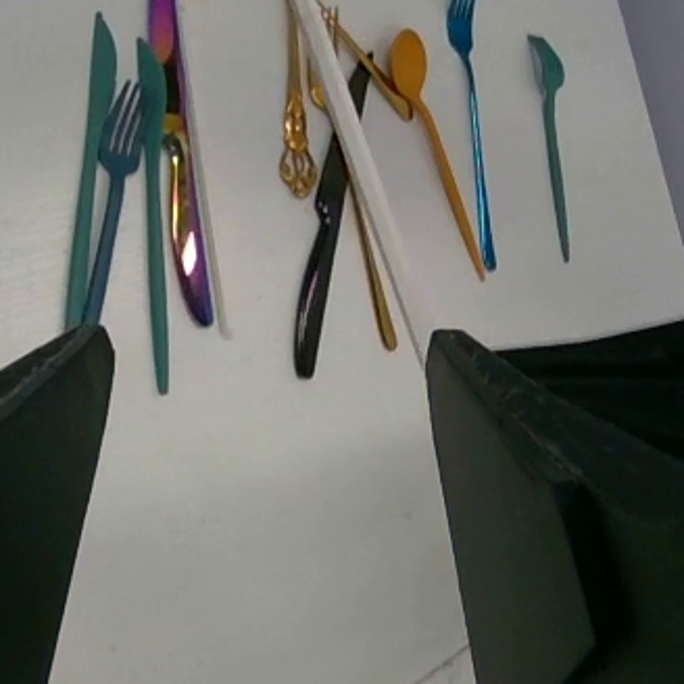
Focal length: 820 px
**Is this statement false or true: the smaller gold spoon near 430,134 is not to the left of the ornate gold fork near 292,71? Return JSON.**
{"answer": "true"}

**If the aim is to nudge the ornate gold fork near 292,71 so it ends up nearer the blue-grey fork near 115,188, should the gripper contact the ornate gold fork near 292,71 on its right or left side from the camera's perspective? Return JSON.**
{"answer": "right"}

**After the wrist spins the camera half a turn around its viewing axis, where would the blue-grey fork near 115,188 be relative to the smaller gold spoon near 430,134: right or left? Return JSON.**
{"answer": "right"}

